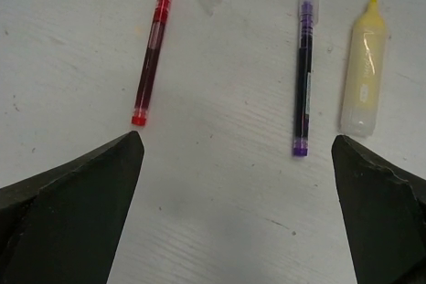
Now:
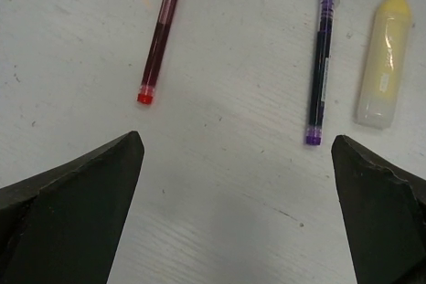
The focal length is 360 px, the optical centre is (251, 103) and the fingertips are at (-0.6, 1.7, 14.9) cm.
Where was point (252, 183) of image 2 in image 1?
[245, 195]
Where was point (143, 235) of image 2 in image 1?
[143, 251]
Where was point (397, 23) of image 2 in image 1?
[373, 36]
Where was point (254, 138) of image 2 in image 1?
[244, 152]
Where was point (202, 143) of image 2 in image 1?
[195, 160]
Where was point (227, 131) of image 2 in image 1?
[218, 147]
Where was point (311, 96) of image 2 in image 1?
[296, 110]
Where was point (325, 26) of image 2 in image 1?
[306, 43]
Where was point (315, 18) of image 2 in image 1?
[296, 36]
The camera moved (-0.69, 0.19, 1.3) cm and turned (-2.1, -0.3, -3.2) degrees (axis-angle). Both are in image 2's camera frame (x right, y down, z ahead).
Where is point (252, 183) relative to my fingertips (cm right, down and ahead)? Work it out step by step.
In image 1: (245, 195)
Lens distortion: small
With the camera's turn undone = (245, 195) rotated by (2.1, 0.3, 3.2) degrees = (242, 181)
Shift in x = 242 - 252 = -10 px
Pixels from centre = 242 - 251 = -9 px
Depth = (focal length × move right - pixels from centre × move ahead) / shift = (360 × (-0.69) - (-9) × 1.3) / (-10) = (-248.4 - (-11.7)) / (-10) = -236.7 / (-10) = 23.7 cm
Right of the camera = (x - centre x) × depth / focal length = (252 - 251) × 23.7 / 360 = 0.1 cm
Down from the camera = (y - centre y) × depth / focal length = (183 - 103) × 23.7 / 360 = 5.3 cm
Offset = (right, down, depth) - fingertips = (0.1, 5.3, 23.7) - (-0.6, 1.7, 14.9) = (0.7, 3.6, 8.8) cm
Between the fingers? no
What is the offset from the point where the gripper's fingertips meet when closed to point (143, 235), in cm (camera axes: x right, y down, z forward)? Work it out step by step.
In image 1: (143, 251)
Lens distortion: small
With the camera's turn undone = (143, 251) rotated by (2.1, 0.3, 3.2) degrees = (139, 230)
Shift in y = 230 - 235 = -5 px, too small to triangulate
Estimated depth ≈ 22.1 cm
Right of the camera = (x - centre x) × depth / focal length = (143 - 251) × 22.1 / 360 = -6.6 cm
Down from the camera = (y - centre y) × depth / focal length = (235 - 103) × 22.1 / 360 = 8.1 cm
Offset = (right, down, depth) - fingertips = (-6.6, 8.1, 22.1) - (-0.6, 1.7, 14.9) = (-6.0, 6.4, 7.2) cm
Between the fingers? no
